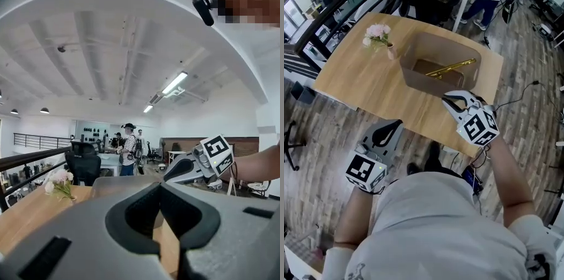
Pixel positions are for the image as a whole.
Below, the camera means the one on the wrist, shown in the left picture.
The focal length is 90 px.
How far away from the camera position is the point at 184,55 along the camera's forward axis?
1.746 metres

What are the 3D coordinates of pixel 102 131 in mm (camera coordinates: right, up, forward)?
(-2334, 517, 5845)

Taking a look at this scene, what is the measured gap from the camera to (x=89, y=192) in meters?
0.758

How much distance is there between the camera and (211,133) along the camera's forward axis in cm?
268.3

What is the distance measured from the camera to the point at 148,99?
4.865 m

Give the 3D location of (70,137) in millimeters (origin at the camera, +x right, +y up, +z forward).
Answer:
(-4545, 158, 5621)

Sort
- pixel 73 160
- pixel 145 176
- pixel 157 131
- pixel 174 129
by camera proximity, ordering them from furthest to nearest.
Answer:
pixel 157 131 > pixel 174 129 > pixel 73 160 > pixel 145 176

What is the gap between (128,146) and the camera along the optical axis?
192.2 centimetres

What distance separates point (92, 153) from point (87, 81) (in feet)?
14.276

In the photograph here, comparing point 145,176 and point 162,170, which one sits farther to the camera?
point 162,170

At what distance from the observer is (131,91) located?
13.968 ft

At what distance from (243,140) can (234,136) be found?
305 mm

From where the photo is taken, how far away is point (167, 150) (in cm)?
545.8

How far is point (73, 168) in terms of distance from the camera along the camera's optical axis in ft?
3.625

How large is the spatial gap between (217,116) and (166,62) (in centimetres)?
235.1

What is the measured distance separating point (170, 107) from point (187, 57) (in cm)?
330.4

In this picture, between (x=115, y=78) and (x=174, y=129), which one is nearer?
(x=115, y=78)
